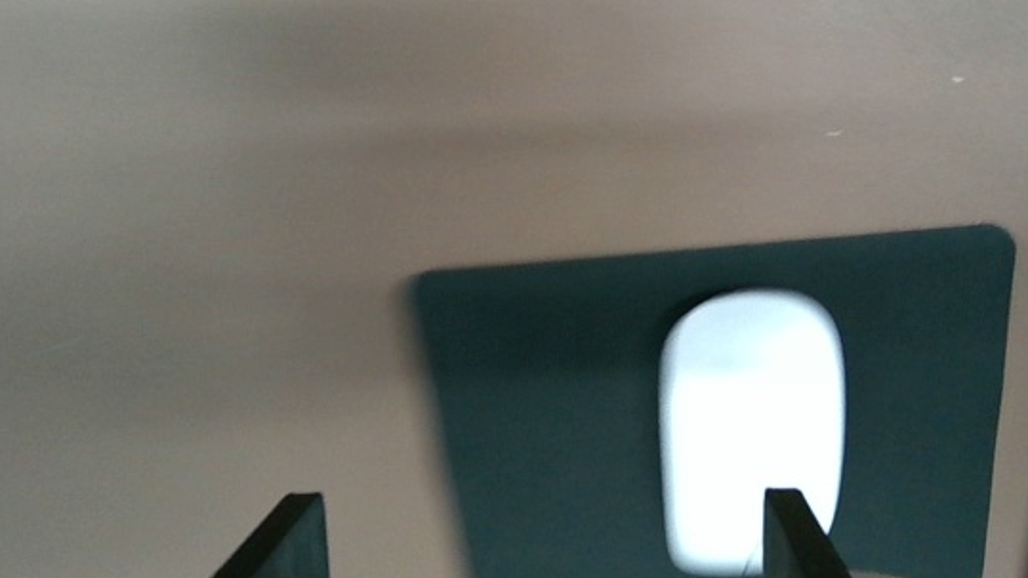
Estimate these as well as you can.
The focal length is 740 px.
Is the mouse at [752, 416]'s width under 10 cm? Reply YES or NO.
YES

